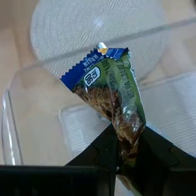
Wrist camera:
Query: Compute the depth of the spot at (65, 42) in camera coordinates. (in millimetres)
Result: 260
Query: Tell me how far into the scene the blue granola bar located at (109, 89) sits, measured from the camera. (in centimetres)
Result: 8.7
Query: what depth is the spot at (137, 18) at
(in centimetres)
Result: 27.4
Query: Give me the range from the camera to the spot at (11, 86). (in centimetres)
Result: 25.0
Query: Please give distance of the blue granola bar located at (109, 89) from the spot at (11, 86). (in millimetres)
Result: 208
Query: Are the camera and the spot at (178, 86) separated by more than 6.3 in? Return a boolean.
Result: true
